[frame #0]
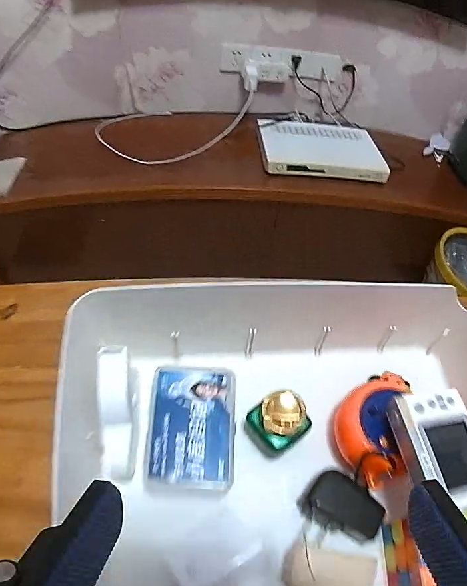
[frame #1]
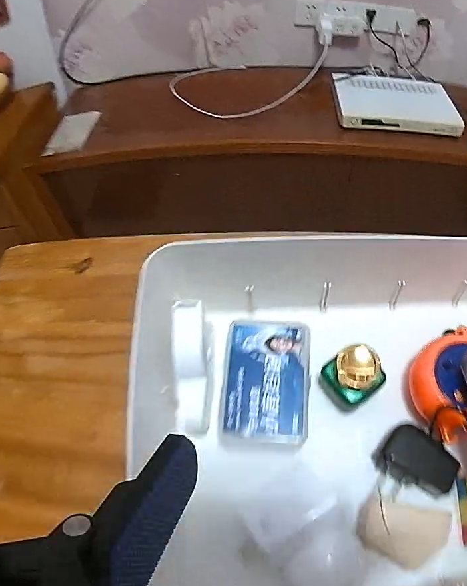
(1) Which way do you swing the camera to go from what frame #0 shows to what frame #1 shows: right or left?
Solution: left
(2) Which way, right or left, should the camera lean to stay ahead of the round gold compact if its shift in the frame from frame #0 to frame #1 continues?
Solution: right
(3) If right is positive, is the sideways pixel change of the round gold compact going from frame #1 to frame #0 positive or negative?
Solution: negative
